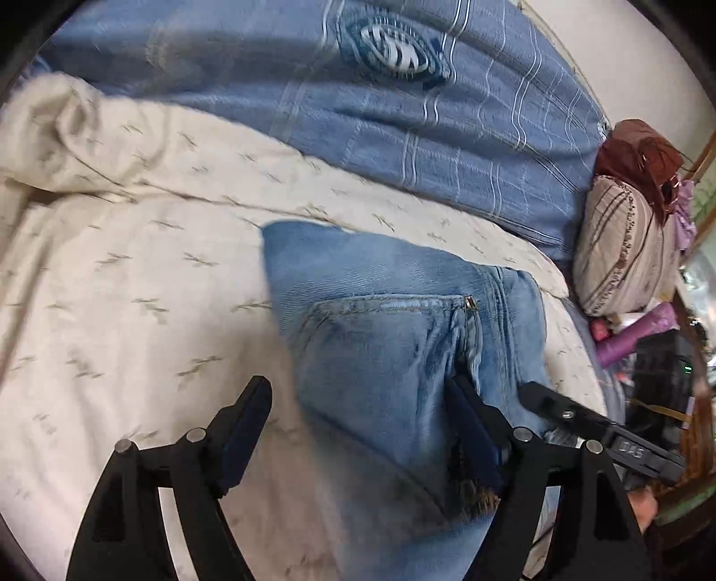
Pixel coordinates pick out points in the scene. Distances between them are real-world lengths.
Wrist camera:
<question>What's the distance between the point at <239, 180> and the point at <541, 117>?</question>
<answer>The real-world distance between the point at <239, 180> and the point at <541, 117> is approximately 0.489 meters.</answer>
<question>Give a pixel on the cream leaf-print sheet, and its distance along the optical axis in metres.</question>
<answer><134, 313>, 0.123 meters</answer>
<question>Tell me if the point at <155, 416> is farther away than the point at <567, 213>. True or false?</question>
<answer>False.</answer>
